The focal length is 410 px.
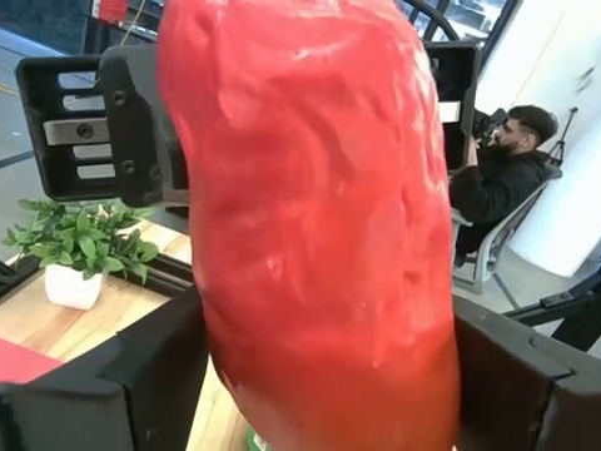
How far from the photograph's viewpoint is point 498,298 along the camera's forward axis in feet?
9.924

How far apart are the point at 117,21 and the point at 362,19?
445.2 centimetres

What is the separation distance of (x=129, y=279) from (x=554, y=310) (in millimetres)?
589

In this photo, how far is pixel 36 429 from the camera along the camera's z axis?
38 millimetres

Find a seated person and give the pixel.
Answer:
(502, 163)

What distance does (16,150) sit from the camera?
8.486 feet

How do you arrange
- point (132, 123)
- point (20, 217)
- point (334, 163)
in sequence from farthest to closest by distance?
point (20, 217)
point (132, 123)
point (334, 163)

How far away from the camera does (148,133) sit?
0.146 meters

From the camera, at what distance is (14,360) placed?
360 millimetres

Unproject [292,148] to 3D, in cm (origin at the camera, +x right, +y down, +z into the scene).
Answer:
(-0.2, -1.3, 7.0)

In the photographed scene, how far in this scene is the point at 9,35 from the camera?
4.171 metres

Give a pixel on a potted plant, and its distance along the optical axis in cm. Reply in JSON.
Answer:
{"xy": [89, 244], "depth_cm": 43.5}

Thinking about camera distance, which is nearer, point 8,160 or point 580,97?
point 8,160

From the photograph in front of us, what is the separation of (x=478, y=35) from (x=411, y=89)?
177.12 inches

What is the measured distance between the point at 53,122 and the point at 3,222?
2272mm

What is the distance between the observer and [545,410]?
62 millimetres

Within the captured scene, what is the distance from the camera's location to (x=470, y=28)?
12.792ft

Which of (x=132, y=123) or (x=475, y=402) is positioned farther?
(x=132, y=123)

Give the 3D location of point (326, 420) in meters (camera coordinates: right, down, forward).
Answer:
(0.005, 0.037, 0.076)
